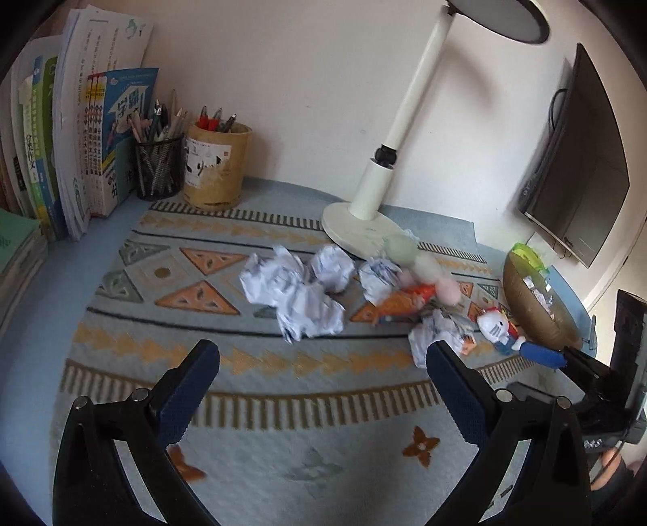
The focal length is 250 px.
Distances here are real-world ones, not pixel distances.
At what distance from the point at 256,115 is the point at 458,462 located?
1.732 feet

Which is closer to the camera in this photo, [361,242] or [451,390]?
[451,390]

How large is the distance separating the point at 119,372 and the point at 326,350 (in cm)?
18.8

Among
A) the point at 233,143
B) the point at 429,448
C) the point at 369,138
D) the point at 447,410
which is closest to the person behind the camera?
the point at 429,448

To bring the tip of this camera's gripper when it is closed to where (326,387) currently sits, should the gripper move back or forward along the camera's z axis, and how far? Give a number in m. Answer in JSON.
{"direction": "forward", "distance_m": 0.065}

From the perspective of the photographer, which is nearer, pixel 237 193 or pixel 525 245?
pixel 237 193

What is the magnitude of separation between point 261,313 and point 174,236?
0.517ft

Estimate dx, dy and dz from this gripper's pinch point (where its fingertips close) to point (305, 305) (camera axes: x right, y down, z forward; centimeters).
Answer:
(-1.2, -0.6, 6.7)

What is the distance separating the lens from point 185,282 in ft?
0.754

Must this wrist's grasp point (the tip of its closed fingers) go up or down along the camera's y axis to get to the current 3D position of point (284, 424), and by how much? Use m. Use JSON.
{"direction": "down", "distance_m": 0.082}

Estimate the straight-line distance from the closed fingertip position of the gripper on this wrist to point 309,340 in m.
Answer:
0.102

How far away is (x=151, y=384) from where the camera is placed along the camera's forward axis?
0.145m

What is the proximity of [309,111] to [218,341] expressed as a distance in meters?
0.362

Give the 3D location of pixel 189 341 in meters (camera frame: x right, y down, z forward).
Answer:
(-0.113, 0.061, 0.185)

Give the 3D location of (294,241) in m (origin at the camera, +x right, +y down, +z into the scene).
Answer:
(-0.035, -0.039, 0.338)

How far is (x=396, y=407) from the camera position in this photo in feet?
0.638

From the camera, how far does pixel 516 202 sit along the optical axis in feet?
1.704

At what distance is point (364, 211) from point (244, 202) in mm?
200

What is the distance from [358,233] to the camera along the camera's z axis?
0.373 meters

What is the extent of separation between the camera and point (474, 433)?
5.7 cm

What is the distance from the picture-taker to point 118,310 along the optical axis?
17.6 cm

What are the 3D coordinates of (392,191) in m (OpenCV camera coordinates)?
(0.145, -0.160, 0.472)

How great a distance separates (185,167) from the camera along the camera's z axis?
29.9cm

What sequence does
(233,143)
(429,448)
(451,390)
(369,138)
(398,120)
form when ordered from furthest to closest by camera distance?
(369,138) → (398,120) → (233,143) → (429,448) → (451,390)

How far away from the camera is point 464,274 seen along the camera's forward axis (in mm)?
423

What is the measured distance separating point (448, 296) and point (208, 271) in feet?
0.872

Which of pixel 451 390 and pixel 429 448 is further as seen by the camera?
pixel 429 448
